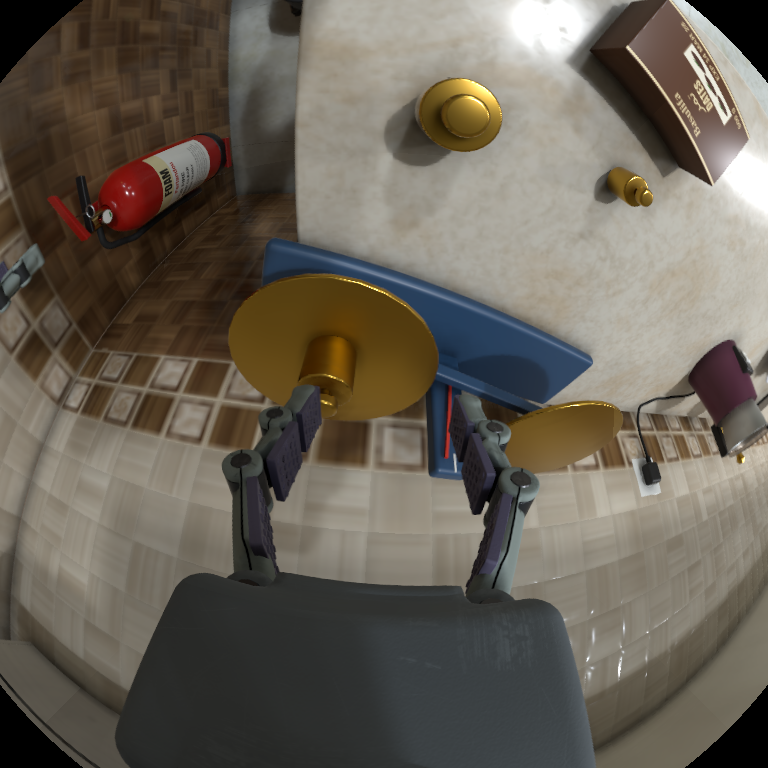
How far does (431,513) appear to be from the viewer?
34.5cm

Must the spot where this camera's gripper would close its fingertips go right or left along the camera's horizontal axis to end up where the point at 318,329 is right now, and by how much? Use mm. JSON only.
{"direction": "left", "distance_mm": 50}

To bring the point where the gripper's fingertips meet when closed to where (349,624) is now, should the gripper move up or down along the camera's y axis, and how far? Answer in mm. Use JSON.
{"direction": "down", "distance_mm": 20}

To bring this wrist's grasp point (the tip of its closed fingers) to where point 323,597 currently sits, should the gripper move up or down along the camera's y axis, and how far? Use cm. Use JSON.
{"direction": "down", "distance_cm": 2.0}

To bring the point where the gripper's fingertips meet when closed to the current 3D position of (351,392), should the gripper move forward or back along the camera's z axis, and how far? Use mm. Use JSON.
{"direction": "forward", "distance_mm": 75}

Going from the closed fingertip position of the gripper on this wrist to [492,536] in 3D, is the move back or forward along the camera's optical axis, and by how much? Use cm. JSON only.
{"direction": "back", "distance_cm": 7.0}

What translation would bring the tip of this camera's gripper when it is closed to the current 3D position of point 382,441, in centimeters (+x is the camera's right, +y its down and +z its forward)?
(-0.2, 6.0, 25.8)

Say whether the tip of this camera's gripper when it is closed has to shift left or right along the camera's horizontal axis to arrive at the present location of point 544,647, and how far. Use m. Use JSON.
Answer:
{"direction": "right", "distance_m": 0.026}

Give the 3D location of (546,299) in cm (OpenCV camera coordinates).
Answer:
(18.6, -9.6, 29.1)

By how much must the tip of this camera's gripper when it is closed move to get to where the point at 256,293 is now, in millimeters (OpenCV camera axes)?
(-91, -83, 51)

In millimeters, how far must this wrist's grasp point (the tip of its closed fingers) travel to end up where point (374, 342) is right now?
103

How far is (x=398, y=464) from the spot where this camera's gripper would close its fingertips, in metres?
0.257

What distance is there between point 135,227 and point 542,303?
723 millimetres

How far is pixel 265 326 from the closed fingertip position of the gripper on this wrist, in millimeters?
137

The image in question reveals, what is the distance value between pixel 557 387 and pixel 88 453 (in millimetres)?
768

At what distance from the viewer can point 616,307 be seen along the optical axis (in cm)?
28.3

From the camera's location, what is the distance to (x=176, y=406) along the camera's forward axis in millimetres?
384

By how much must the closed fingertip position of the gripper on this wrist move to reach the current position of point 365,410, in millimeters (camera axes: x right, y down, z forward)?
(-20, 9, 172)

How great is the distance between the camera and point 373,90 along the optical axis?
0.459 feet

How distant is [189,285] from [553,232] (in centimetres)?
71.0
